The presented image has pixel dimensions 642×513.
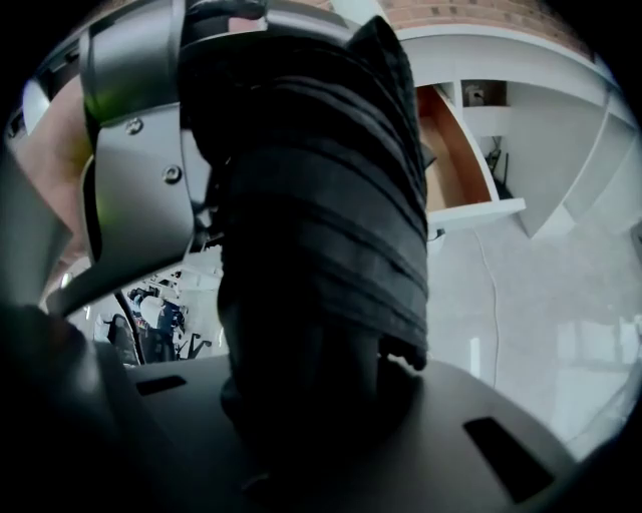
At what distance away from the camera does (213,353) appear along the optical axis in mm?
1093

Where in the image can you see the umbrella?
[321, 230]

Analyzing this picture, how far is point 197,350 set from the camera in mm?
1110

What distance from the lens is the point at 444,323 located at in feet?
1.62

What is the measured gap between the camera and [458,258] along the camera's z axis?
1.774ft

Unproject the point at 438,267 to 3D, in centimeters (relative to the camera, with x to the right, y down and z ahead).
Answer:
(51.7, 4.4, 57.4)

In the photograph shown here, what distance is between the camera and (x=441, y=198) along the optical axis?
251mm

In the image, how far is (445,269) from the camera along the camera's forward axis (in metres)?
0.56

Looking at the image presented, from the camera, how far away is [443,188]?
0.812 ft

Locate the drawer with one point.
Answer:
[454, 151]

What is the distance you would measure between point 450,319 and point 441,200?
523 millimetres

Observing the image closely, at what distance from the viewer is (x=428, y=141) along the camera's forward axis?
251 millimetres

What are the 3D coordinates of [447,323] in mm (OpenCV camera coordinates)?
(517, 272, 489)
